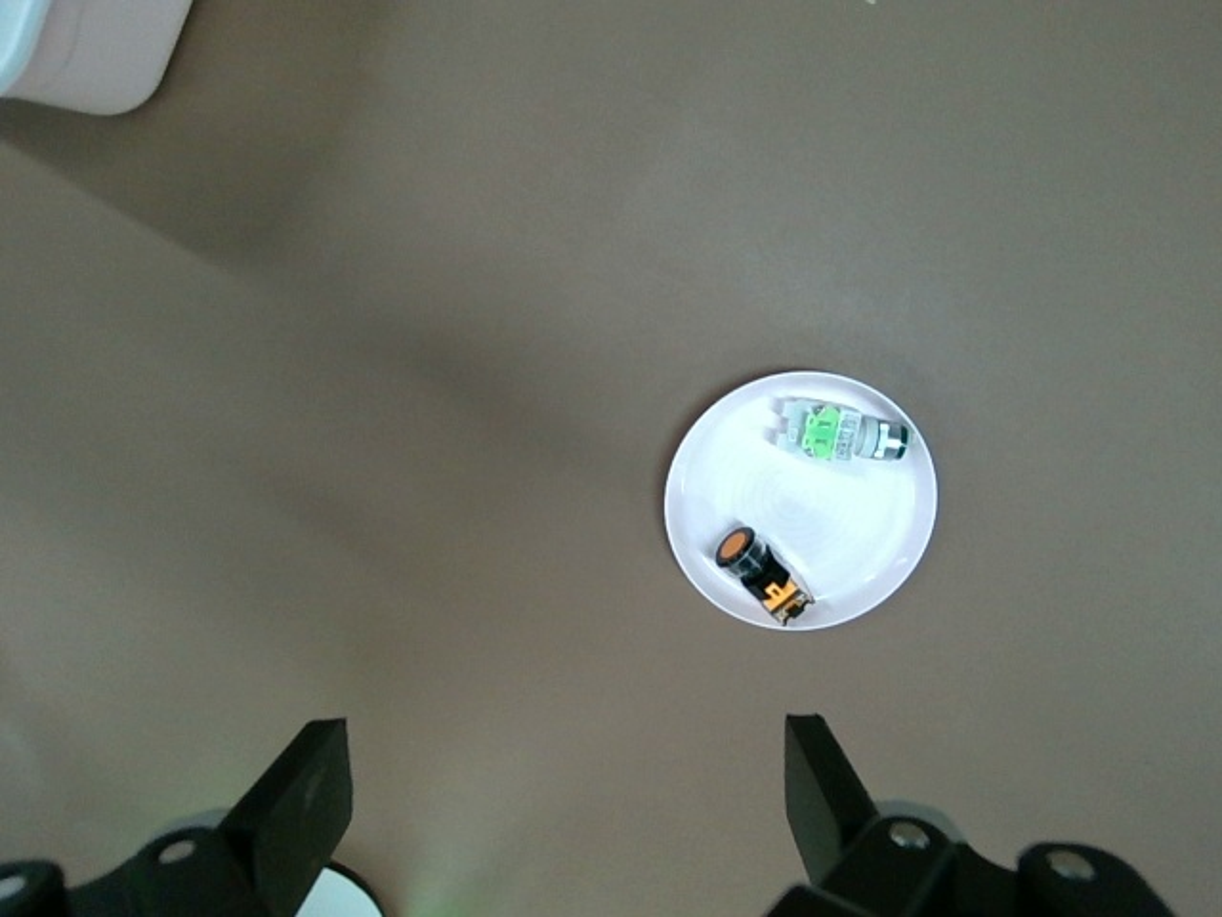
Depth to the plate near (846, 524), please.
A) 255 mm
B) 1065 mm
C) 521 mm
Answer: C
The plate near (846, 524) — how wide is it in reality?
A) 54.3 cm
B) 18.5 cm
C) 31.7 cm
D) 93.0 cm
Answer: B
